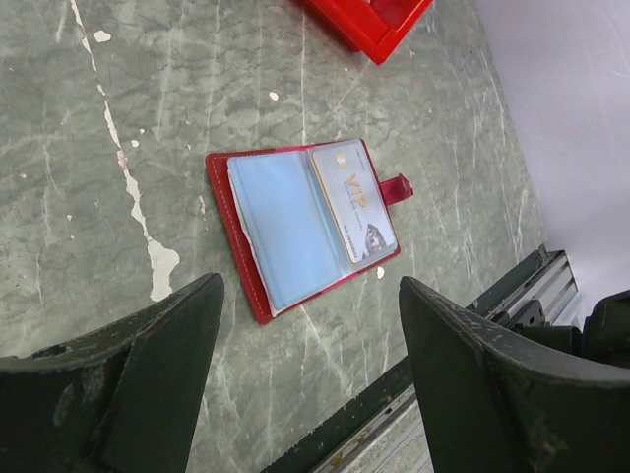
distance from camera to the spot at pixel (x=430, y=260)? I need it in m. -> 0.370 meters.
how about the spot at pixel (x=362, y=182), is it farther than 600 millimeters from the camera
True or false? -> False.
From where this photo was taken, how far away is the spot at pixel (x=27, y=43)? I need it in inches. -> 7.1 inches.
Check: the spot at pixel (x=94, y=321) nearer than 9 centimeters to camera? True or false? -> False.
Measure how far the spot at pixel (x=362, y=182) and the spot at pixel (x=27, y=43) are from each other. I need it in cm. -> 21.8 centimeters.
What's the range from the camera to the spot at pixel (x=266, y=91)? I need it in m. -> 0.274 meters.
